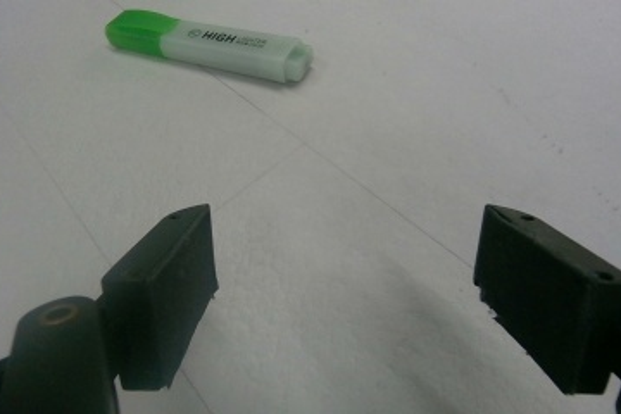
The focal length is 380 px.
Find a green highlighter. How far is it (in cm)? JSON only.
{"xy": [268, 56], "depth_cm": 18.4}
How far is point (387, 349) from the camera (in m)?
0.121
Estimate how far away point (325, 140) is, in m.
0.171
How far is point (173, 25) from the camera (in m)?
0.205
